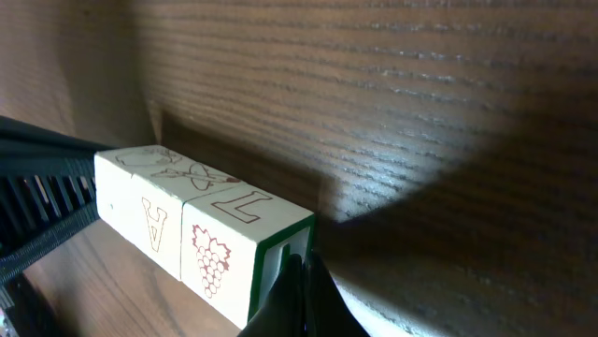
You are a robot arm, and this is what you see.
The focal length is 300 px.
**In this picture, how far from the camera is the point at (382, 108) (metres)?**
0.080 metres from the camera.

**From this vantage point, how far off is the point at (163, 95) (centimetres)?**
It's roughly 13.8 centimetres from the lens.

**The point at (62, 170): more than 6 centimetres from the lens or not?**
Yes

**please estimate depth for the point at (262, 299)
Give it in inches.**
Somewhere near 3.5 inches.

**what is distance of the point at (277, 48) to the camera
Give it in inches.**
It's 3.8 inches away.

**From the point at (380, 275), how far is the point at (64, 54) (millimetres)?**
My estimate is 229 millimetres.

